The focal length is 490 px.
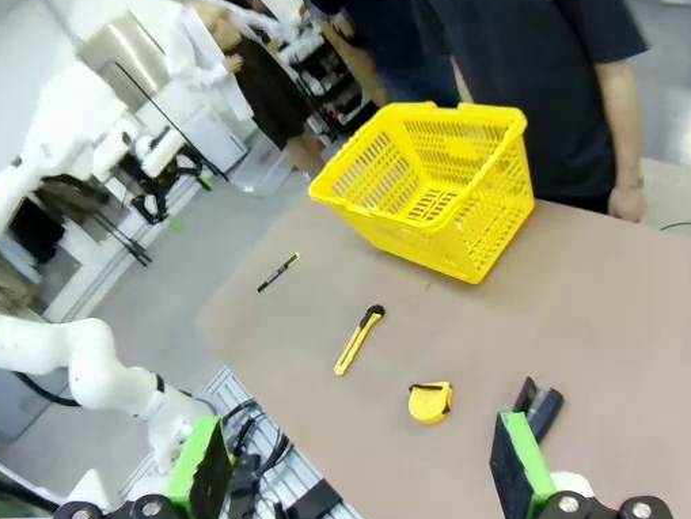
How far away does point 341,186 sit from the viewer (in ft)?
3.074

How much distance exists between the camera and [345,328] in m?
0.902

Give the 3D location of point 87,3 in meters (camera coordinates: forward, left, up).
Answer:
(3.537, 2.284, 2.277)

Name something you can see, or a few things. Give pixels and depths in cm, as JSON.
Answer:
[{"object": "tape measure", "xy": [432, 402], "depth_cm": 66.5}]

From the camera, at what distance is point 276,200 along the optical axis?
343.3 cm

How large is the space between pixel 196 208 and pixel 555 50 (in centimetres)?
390.8

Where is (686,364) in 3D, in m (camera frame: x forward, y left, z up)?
(0.503, -0.425, -0.129)

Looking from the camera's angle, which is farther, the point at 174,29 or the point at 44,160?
the point at 174,29

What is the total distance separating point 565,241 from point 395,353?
332 mm

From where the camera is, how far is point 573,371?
59.5cm

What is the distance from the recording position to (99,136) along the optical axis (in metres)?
0.688

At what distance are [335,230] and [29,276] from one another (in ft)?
12.720

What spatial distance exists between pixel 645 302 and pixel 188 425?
0.971 metres

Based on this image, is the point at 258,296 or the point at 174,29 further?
the point at 174,29

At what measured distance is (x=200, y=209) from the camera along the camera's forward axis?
4.181 meters

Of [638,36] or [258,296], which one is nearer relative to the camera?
[638,36]

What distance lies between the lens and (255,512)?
0.901 metres

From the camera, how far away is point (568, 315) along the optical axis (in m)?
0.652
